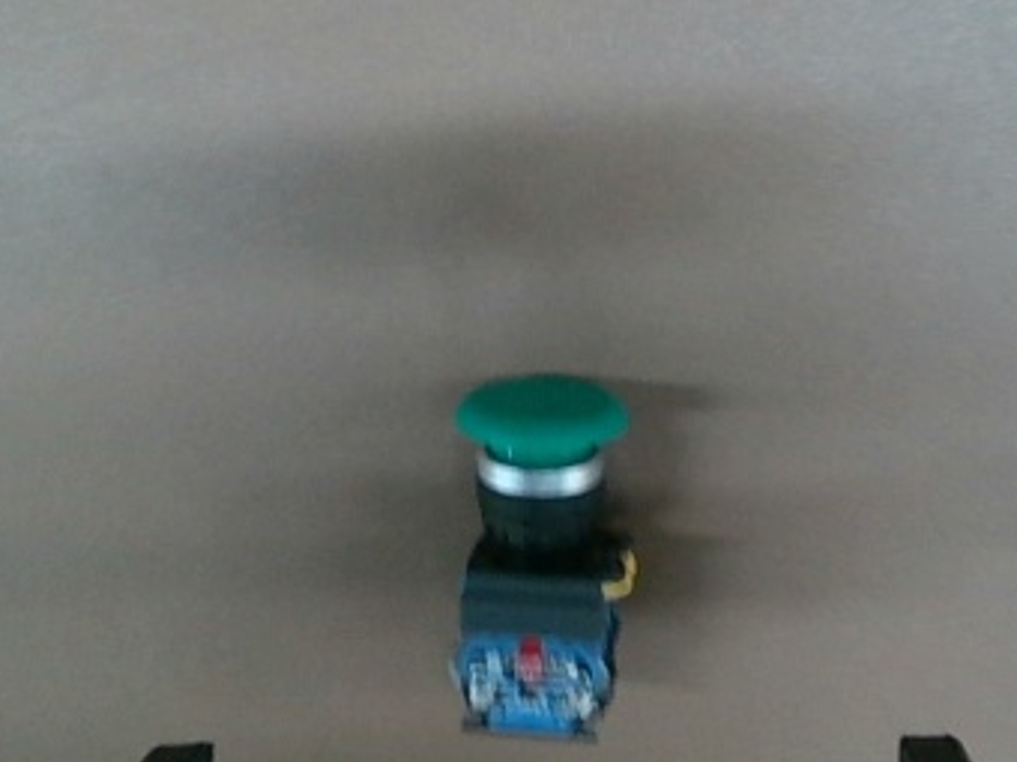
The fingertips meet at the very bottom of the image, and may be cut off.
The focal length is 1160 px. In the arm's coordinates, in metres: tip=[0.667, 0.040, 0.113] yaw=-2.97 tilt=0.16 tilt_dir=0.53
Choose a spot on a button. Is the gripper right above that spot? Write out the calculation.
Button: pixel (536, 563)
Where the gripper would land: (666, 489)
Offset right in the picture ≈ -0.028 m
Offset up in the picture ≈ -0.011 m
Picture right, in the arm's axes = (cos(yaw), sin(yaw)) = (cos(-2.97), sin(-2.97)) = (-0.985, -0.171)
Picture up, in the arm's axes = (-sin(yaw), cos(yaw)) = (0.171, -0.985)
Move = offset right * picture right + offset up * picture up = -0.028 * (-0.985, -0.171) + (-0.011) * (0.171, -0.985) = (0.026, 0.016) m
New position = tip + move = (0.667, 0.040) + (0.026, 0.016) = (0.693, 0.056) m
Length of the move = sqrt(0.026^2 + 0.016^2) = 0.031 m
Lined up (within 0.02 m)? 0.031 >= 0.02, so no
